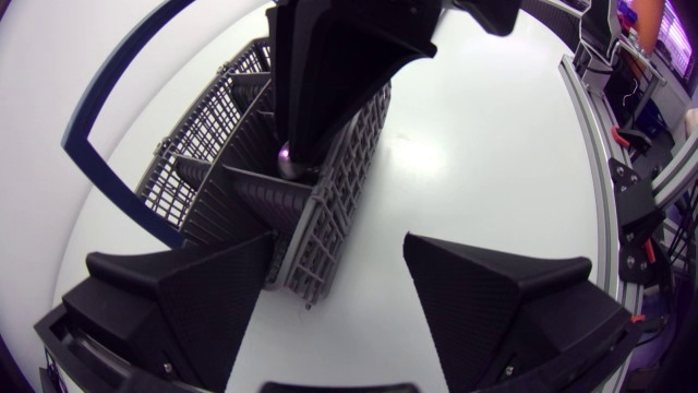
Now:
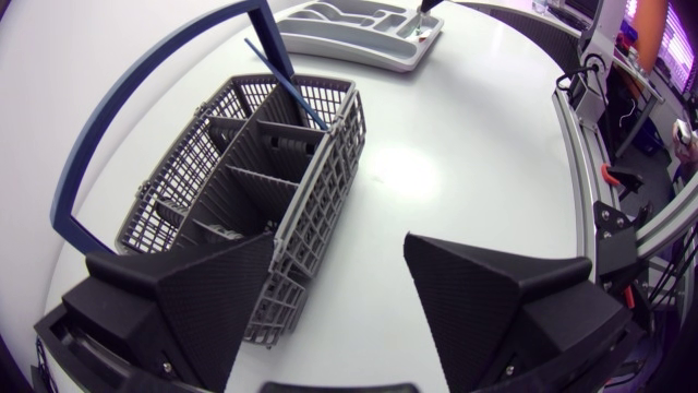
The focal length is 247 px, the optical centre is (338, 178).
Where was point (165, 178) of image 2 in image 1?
[186, 135]
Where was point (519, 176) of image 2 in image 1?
[535, 140]
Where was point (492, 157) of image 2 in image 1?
[508, 122]
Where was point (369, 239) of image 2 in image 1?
[398, 196]
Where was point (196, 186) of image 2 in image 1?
[218, 146]
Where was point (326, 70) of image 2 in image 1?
hidden
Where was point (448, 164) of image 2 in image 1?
[468, 126]
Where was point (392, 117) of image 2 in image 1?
[410, 84]
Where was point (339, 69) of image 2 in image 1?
hidden
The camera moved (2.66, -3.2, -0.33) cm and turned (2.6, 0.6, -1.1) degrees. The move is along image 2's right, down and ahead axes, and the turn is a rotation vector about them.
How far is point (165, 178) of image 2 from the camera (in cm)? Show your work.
Same point in image 1: (186, 135)
Lens distortion: too large to triangulate
Depth ≈ 19.0 cm
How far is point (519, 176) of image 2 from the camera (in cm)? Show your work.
Same point in image 1: (535, 140)
Lens distortion: too large to triangulate
Depth ≈ 26.3 cm
